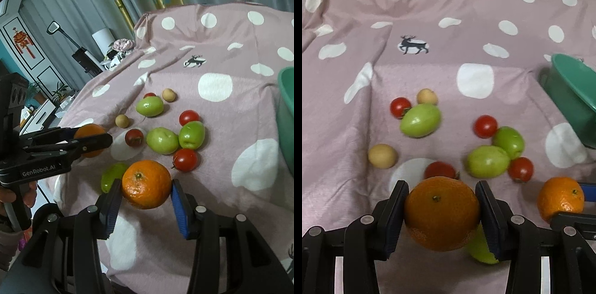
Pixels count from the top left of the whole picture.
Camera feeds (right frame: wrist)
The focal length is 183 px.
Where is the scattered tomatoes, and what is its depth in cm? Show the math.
Position in the image: (485, 126)
Opposite edges: (478, 137), (492, 117)
Apparent size = sqrt((492 - 478)^2 + (137 - 117)^2) = 24 px
Physical size ≈ 3.1 cm
Depth = focal length * physical size / apparent size = 183 * 3.1 / 24 = 23.6 cm
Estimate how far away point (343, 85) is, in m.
0.259
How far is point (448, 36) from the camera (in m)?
0.413
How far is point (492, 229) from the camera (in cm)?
7.7
